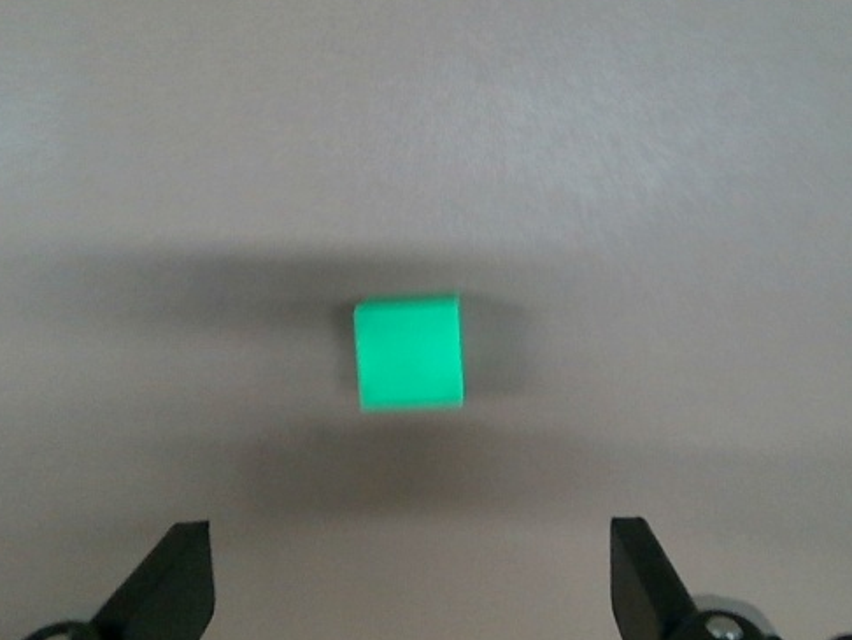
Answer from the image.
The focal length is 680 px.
In the left-right direction, the green cube is displaced from the claw by 0.005 metres left.
Relative to the camera, the green cube sits at a depth of 0.229 metres.
Aiming the end effector at the green cube requires, in the camera image, a move up.
